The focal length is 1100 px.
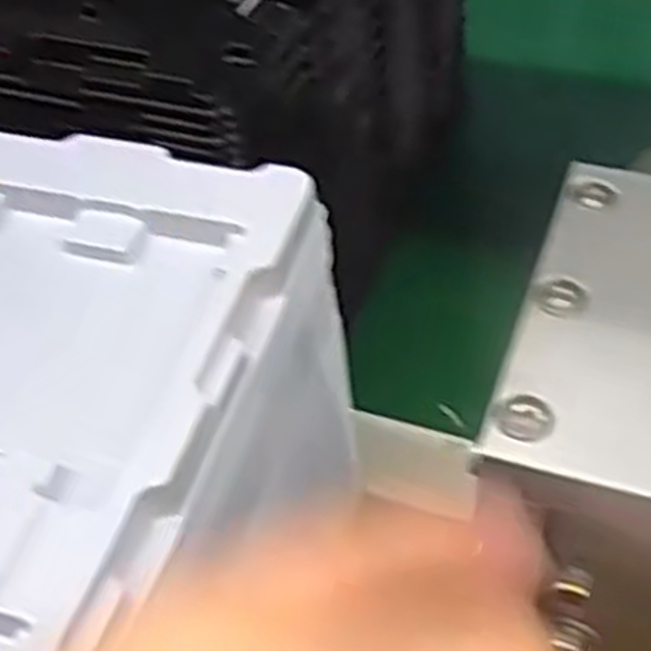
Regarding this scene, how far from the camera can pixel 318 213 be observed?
343mm

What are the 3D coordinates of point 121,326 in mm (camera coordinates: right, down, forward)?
(-68, 0, 367)

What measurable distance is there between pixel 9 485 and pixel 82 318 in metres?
0.092

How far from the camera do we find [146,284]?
1.216 ft

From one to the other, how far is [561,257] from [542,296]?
0.036 ft

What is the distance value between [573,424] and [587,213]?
53 mm

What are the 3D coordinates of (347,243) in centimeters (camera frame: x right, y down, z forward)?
(1.0, -3.8, 51.3)

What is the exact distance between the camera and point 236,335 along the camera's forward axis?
1.004 feet

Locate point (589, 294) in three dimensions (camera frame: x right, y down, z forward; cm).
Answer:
(5.2, -0.6, 21.6)

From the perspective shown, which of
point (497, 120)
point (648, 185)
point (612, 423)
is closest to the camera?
point (612, 423)

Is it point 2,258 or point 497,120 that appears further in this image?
point 497,120

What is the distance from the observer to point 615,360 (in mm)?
206

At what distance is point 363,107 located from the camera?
19.27 inches

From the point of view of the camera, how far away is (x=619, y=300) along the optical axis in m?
0.215

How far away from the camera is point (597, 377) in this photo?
0.204 m

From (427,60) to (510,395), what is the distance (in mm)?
396

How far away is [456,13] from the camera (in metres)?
0.601

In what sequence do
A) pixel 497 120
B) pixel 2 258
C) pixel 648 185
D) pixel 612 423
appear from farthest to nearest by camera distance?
pixel 497 120, pixel 2 258, pixel 648 185, pixel 612 423

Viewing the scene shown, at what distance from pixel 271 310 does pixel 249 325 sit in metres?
0.010

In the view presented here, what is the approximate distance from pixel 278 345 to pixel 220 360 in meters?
0.032

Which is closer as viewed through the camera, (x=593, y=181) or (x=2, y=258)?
(x=593, y=181)

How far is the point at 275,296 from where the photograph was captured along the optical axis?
1.053 feet

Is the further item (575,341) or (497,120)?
(497,120)
